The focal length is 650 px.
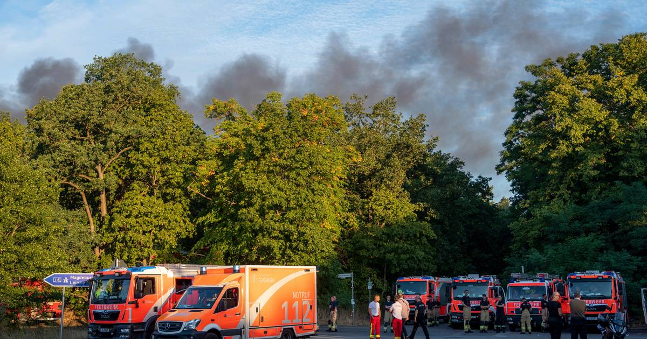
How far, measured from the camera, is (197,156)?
4884 cm

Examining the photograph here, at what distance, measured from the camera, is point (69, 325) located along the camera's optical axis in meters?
39.8

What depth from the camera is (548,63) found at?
50.6 meters

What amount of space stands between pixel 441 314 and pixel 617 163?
16.1 m

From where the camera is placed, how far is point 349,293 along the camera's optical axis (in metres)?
49.0

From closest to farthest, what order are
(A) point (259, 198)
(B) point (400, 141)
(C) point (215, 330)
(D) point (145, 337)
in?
(C) point (215, 330), (D) point (145, 337), (A) point (259, 198), (B) point (400, 141)

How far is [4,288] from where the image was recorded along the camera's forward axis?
3294 cm

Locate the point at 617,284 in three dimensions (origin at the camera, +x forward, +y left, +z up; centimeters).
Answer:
(3156, -1428, -559)

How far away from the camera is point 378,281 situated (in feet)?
179

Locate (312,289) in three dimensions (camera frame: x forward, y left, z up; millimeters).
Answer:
(23797, 385, -4412)

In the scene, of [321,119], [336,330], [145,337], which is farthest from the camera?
[321,119]

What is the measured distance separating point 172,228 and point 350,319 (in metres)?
14.0

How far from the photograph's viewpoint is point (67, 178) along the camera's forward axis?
46.2 meters

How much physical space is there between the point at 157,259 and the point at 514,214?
2916 cm

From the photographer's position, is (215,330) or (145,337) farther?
(145,337)

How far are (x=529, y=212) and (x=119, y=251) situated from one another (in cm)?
3078

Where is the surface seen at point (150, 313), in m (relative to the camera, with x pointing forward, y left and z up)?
(23.88, 6.35, -5.30)

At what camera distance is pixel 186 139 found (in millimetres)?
48719

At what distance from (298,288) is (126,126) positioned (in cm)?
2750

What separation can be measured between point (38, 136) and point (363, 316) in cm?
2564

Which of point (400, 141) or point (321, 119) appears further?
point (400, 141)

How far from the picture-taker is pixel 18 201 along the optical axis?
35.0 metres

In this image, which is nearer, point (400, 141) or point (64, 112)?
point (64, 112)
